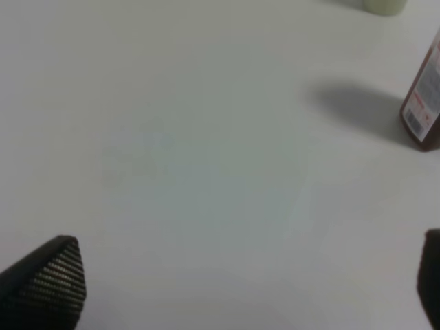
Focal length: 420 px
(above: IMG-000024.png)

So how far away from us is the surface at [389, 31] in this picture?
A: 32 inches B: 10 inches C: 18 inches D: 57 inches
C
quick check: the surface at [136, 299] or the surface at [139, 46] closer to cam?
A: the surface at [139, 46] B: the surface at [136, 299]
B
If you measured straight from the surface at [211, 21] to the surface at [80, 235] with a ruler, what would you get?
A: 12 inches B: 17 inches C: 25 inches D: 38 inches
A
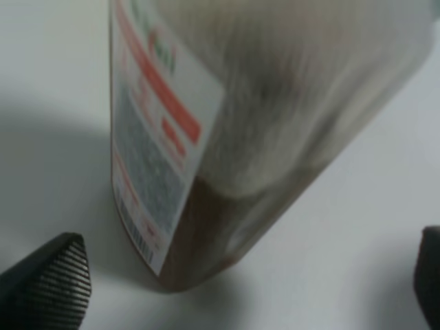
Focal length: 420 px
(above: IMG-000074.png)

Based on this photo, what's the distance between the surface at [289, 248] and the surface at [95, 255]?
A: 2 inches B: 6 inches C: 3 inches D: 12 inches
C
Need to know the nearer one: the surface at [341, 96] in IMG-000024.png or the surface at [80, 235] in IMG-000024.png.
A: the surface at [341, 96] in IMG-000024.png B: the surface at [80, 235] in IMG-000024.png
B
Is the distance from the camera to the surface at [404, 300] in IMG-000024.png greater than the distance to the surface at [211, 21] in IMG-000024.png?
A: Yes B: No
B
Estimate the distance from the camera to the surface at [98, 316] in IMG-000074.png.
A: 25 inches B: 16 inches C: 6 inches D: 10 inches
C
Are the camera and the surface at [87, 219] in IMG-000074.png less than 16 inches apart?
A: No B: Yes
B
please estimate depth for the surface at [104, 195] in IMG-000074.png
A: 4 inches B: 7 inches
B
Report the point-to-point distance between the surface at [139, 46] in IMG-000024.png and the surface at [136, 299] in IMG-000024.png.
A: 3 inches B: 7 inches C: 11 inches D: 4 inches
C
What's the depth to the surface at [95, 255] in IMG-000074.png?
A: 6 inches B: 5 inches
A
